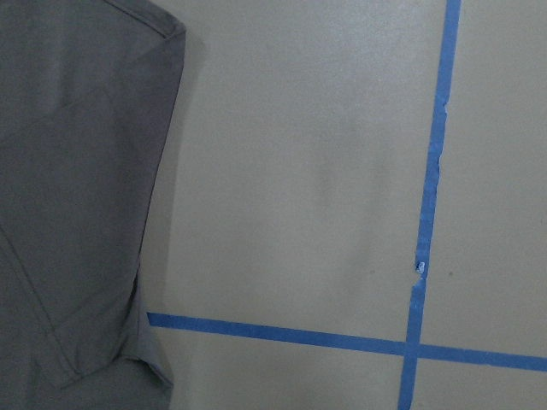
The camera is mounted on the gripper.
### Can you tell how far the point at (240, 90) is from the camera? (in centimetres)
From where the picture was taken, the point at (240, 90) is about 28.4 cm away.

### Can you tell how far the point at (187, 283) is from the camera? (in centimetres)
From where the picture was taken, the point at (187, 283) is about 28.3 cm away.

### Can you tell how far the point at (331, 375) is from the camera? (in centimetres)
From where the picture was taken, the point at (331, 375) is about 28.1 cm away.

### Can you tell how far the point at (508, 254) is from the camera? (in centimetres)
From where the picture was taken, the point at (508, 254) is about 27.9 cm away.

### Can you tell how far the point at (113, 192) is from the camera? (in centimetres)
From where the picture was taken, the point at (113, 192) is about 28.1 cm away.

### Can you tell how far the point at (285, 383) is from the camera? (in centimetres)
From where the picture was taken, the point at (285, 383) is about 28.1 cm away.

